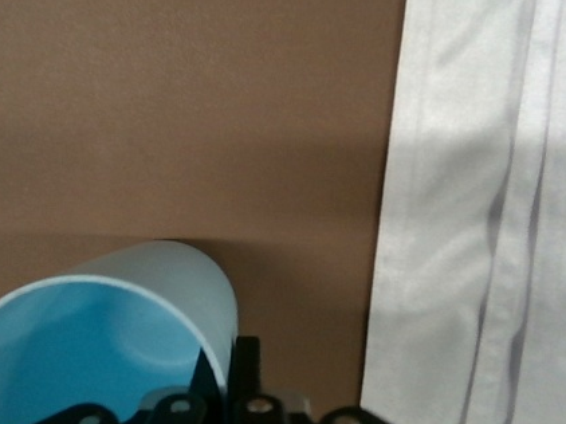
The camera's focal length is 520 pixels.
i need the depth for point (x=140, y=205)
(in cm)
That's 20.1 centimetres.
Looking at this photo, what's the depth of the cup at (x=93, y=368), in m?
Close to 0.207 metres.
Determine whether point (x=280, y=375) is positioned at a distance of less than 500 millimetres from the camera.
yes
